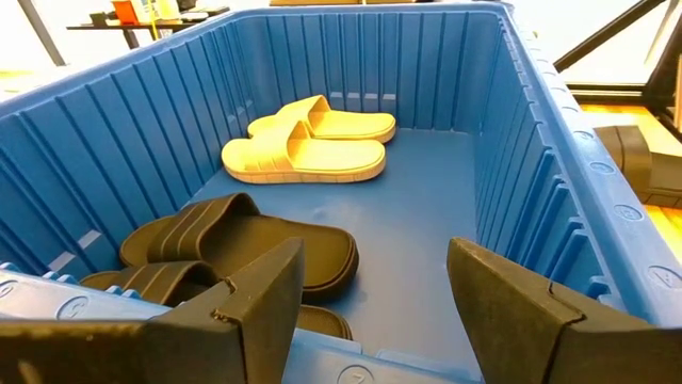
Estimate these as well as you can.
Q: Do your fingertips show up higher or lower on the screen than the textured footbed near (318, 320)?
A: Higher.
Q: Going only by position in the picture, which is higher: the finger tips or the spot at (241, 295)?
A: The finger tips.
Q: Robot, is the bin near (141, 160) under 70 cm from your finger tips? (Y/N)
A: Y.
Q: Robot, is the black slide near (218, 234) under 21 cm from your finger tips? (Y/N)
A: N.
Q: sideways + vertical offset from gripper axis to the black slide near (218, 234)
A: Left 14.2 cm, down 10.6 cm.
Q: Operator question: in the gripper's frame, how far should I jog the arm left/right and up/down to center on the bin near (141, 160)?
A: Left 24.3 cm, down 4.1 cm.
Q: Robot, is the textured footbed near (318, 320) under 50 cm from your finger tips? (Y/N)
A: Y.
